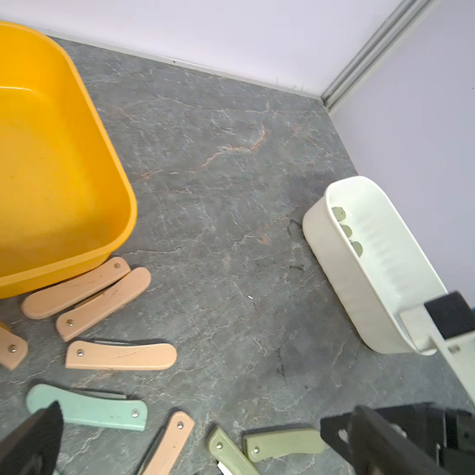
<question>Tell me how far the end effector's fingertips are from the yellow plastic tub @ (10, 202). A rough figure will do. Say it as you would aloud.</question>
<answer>Twenty-eight centimetres</answer>
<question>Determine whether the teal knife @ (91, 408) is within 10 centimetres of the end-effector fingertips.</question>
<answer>Nope</answer>
